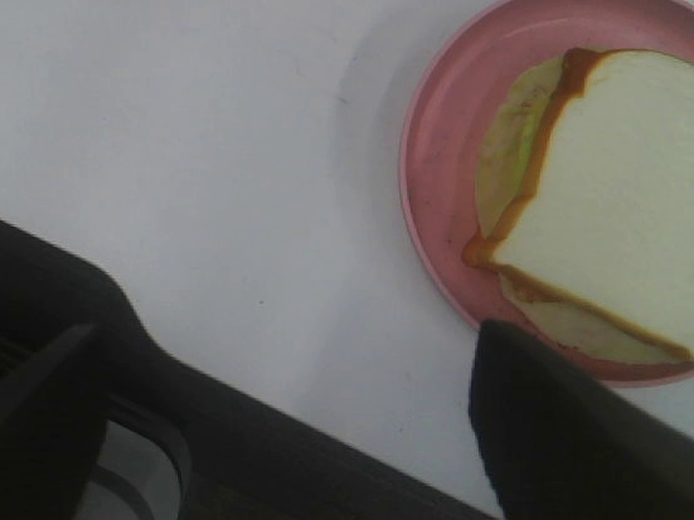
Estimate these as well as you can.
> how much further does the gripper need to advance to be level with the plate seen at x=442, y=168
approximately 0.219m
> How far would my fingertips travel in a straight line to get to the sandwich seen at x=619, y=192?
approximately 0.229m
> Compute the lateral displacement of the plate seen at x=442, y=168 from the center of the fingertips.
right by 0.086m
